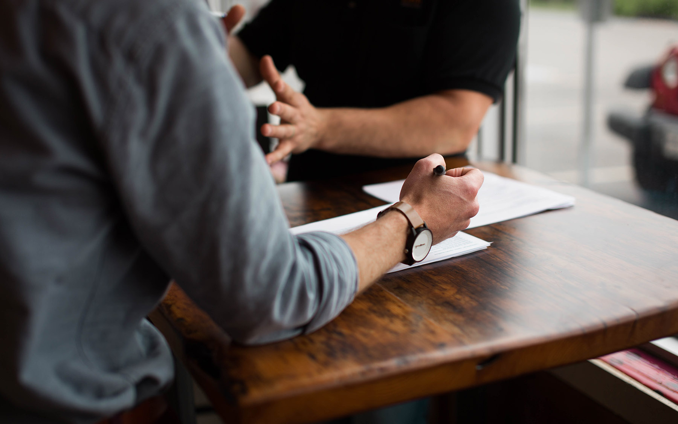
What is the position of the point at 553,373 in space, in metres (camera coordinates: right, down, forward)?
(0.65, 0.49, 1.57)

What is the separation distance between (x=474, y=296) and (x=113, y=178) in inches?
20.0

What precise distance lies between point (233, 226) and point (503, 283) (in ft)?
1.47

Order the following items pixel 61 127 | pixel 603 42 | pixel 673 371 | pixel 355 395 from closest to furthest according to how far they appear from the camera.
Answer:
pixel 61 127
pixel 355 395
pixel 673 371
pixel 603 42

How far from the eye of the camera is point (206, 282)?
1.83ft

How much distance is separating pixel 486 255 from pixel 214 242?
52 centimetres

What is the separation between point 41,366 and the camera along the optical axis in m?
0.55

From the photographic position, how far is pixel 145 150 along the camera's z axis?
500mm

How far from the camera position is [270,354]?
0.62m

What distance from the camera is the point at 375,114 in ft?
4.57

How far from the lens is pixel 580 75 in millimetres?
2623

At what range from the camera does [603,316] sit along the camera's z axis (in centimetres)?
68

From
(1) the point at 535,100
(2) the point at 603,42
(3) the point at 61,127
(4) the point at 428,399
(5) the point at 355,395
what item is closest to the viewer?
(3) the point at 61,127

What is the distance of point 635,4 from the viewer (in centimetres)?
189

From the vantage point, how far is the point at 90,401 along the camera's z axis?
1.87 ft

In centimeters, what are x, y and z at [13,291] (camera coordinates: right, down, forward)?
(-32, 8, 51)

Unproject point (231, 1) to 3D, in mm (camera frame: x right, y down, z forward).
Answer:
(-986, -1924, 4723)

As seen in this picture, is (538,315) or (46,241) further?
(538,315)

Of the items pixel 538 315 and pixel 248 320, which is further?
pixel 538 315

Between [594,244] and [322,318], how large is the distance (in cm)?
54

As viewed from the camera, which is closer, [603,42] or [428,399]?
[428,399]

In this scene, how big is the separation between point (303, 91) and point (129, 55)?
128cm

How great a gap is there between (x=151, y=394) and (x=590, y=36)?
206 cm
